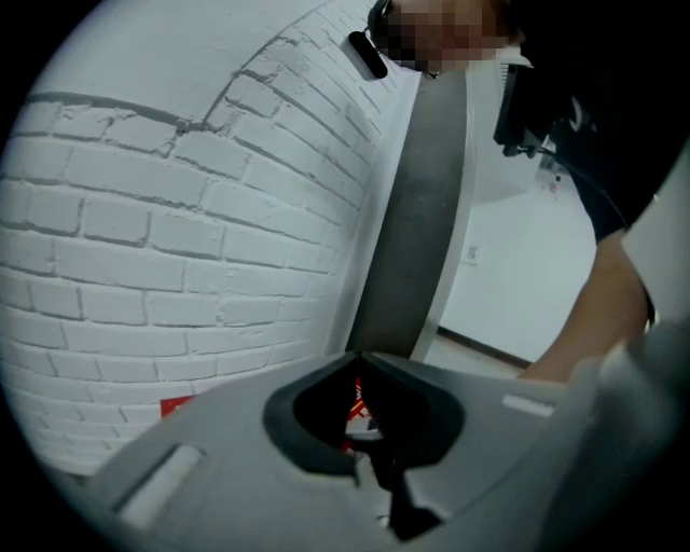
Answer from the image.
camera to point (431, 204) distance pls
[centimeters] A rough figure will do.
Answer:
38 centimeters
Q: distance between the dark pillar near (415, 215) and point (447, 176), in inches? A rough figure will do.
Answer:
5 inches
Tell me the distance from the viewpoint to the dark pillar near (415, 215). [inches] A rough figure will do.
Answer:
16 inches
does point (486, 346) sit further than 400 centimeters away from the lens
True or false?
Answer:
false
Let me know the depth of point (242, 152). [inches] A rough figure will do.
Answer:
8 inches
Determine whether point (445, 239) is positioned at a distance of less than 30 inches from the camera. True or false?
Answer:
true
